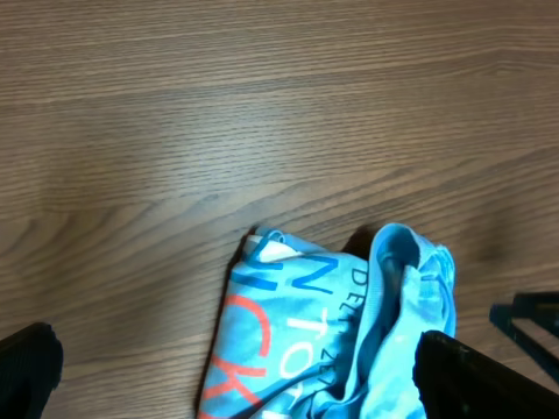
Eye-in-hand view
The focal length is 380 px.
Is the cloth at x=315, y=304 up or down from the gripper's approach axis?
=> down
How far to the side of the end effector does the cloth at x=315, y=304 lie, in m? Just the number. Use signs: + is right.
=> +0.062
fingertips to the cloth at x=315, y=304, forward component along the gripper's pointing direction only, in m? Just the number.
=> 0.165
